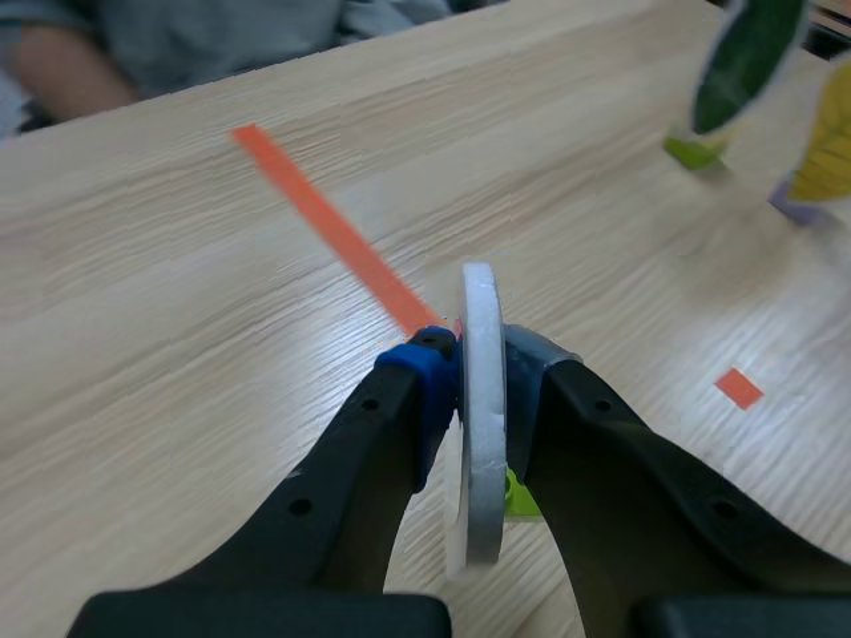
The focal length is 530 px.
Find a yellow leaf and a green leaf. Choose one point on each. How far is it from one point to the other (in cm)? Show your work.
Yellow leaf: pixel (822, 178), depth ≈ 33.7 cm
Green leaf: pixel (763, 29), depth ≈ 32.1 cm
Gap across the image ≈ 10.0 cm
Depth gap = 33.7 - 32.1 = 1.6 cm
Total distance = sqrt(gap across the image^2 + depth gap^2) = sqrt(10.0^2 + 1.6^2) = 10.1 cm
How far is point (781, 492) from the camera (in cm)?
24.5
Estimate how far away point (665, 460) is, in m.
0.09
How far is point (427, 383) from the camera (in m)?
0.13
